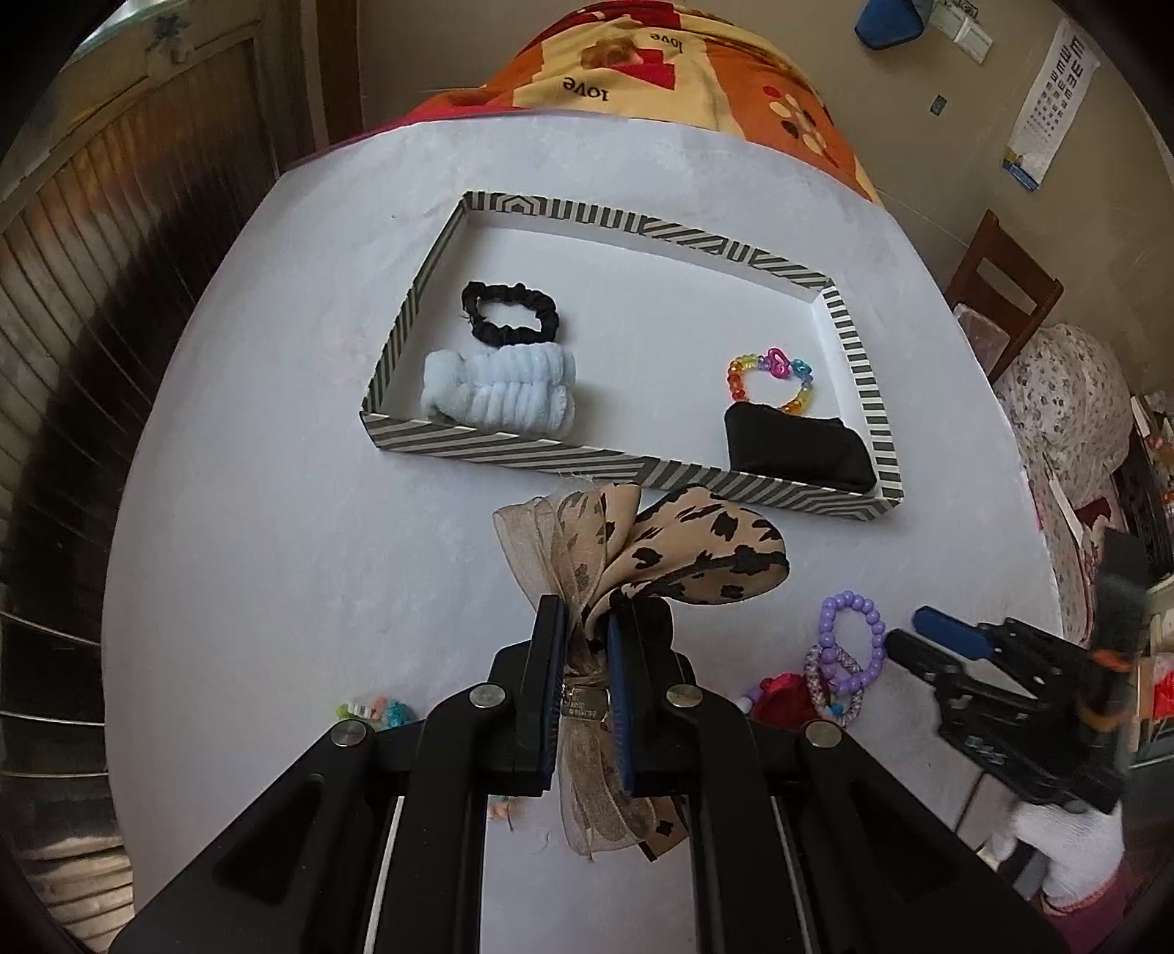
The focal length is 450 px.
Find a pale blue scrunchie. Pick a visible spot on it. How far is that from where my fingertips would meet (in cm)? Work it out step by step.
Where the fingertips would meet: at (586, 609), depth ≈ 13.1 cm
Pale blue scrunchie: at (515, 389), depth ≈ 22.4 cm
Ahead = object depth − fingertip depth = 22.4 − 13.1 = 9.3 cm
Right of the fingertips ≈ -3.6 cm
Down from the fingertips ≈ -8.7 cm
Total distance = √(ahead² + right² + down²) = √(9.3² + (-3.6)² + (-8.7)²) = 13.2 cm
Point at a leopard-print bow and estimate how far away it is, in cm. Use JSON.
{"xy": [585, 548], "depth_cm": 11.6}
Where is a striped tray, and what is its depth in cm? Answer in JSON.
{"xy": [409, 435], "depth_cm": 21.7}
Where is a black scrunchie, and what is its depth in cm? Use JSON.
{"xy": [475, 293], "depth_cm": 27.6}
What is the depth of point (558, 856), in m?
0.167
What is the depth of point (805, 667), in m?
0.223
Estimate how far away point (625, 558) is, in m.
0.109
